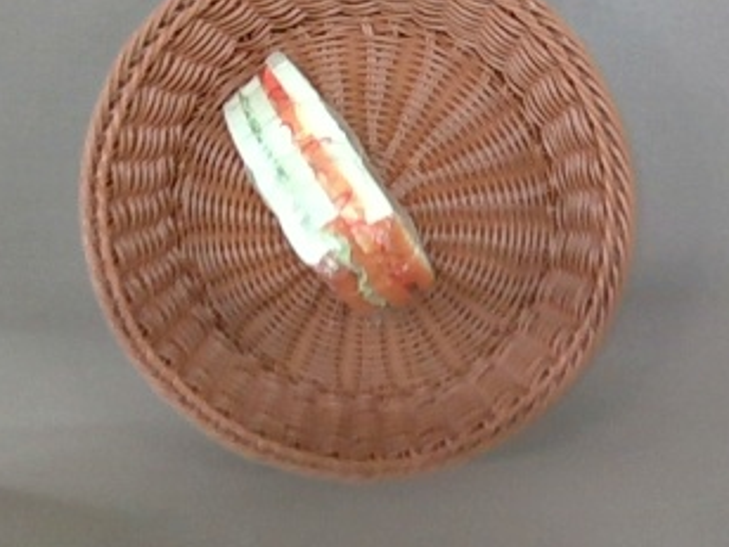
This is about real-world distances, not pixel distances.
the spot at pixel column 460, row 121 to the spot at pixel column 216, row 103 dist: 13.7 centimeters
proximity winner the spot at pixel column 121, row 536 vs the spot at pixel column 460, row 121: the spot at pixel column 460, row 121
depth reading for the spot at pixel column 611, row 285: 49.0 centimeters
distance the spot at pixel column 611, row 285 to the spot at pixel column 725, row 531: 20.3 centimeters
estimated 3D distance, the spot at pixel column 256, row 259 to the spot at pixel column 121, row 536: 21.0 centimeters
